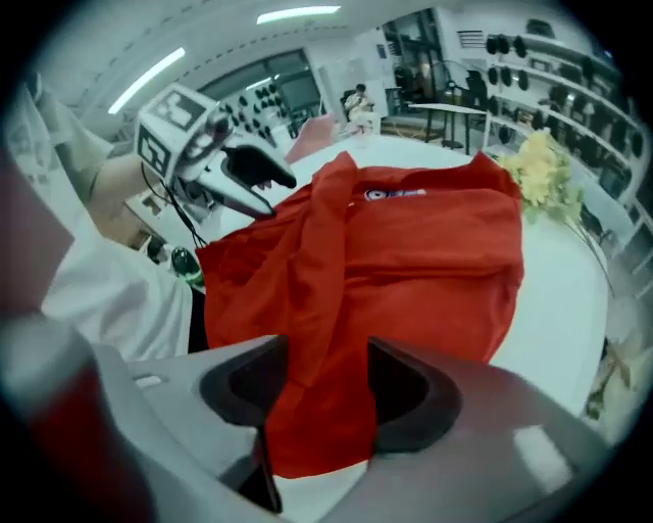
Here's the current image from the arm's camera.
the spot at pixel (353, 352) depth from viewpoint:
12 cm
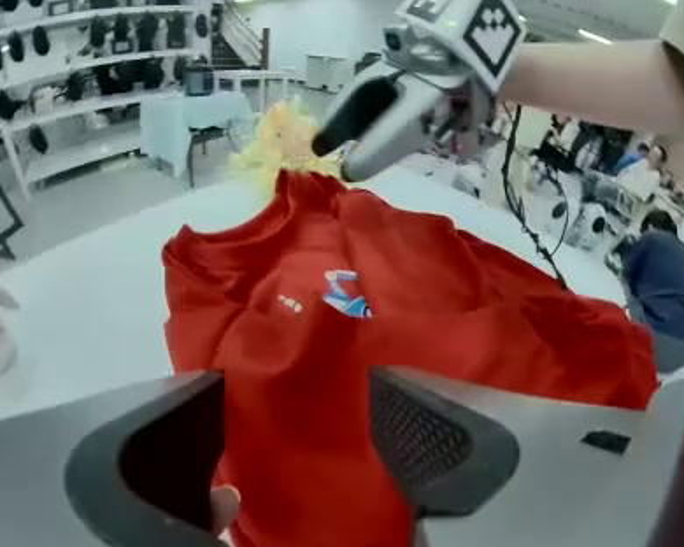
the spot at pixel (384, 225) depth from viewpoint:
29 cm
